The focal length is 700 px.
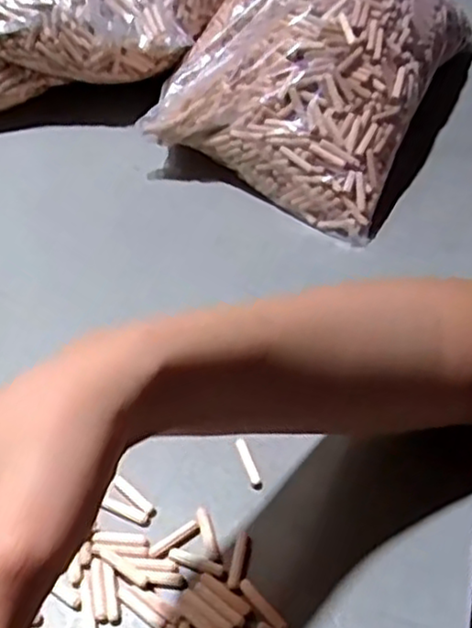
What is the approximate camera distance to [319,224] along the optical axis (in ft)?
1.72

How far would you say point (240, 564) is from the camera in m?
0.36

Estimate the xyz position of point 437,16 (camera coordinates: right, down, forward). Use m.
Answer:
(0.173, -0.256, 0.588)

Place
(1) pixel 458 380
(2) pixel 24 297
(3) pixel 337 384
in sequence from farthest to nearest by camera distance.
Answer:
(2) pixel 24 297 → (1) pixel 458 380 → (3) pixel 337 384

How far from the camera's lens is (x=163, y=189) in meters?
0.57

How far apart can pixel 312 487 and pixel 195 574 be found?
0.252 ft

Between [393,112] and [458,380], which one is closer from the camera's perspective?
[458,380]

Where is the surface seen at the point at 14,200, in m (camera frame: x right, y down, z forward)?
(-0.182, -0.094, 0.561)

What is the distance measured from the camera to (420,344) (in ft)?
1.08

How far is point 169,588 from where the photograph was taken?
35.4 centimetres

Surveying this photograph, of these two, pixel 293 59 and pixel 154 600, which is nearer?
pixel 154 600

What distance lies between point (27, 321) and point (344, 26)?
1.059ft

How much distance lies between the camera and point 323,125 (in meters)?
0.51

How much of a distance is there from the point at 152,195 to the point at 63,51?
15.4 cm

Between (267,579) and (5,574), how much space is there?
0.21m

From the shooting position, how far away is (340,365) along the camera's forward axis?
30.7 cm

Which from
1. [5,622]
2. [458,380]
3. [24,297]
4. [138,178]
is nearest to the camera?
[5,622]

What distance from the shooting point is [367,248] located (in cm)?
51.2

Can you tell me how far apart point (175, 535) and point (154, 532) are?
0.46 inches

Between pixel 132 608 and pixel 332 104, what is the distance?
1.173ft

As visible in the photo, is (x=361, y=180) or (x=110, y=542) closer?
(x=110, y=542)

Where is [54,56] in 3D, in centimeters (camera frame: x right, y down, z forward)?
(-15.8, -22.4, 58.5)

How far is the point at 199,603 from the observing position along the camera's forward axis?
34.7 cm
